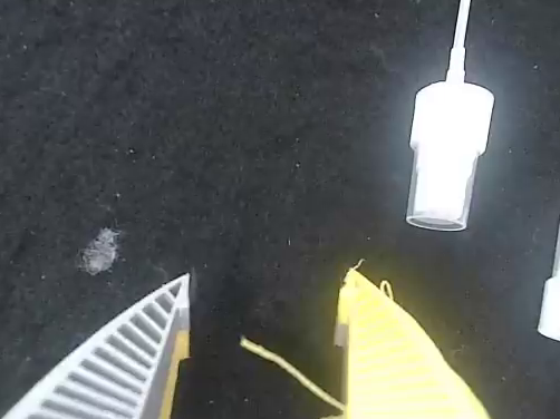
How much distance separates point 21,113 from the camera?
14.6 cm

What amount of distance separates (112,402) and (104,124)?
0.09 m

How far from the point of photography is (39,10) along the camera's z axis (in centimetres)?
15.4

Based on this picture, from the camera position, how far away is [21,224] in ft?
0.46

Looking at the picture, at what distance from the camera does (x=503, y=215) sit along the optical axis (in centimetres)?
17.9

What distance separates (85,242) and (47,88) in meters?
0.05

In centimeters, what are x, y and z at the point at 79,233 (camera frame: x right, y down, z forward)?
(-5.7, 0.7, 14.2)

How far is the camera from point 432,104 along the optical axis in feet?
0.55

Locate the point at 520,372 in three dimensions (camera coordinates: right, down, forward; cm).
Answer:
(7.8, 5.3, 16.8)

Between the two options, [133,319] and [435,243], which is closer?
[133,319]

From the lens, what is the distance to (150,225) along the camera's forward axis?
0.15 metres

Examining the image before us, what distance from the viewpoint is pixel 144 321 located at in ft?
0.38

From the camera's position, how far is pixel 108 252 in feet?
0.47

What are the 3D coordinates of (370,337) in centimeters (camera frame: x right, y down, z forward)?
(2.0, 2.8, 11.1)

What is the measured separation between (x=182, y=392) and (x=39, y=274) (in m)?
0.05

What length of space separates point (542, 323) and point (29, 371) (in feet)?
0.51

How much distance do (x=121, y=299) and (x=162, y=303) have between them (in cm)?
2.1

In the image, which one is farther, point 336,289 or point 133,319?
point 336,289

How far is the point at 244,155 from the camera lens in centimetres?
16.0

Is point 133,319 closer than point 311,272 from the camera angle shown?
Yes

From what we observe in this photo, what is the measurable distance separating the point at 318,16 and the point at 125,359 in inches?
5.17
